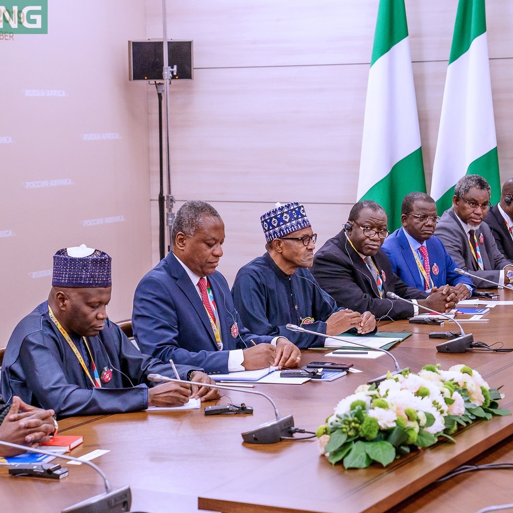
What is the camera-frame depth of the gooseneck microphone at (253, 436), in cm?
232.0
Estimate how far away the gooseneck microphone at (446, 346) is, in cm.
346.5
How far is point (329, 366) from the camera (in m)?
3.199
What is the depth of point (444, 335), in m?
3.744
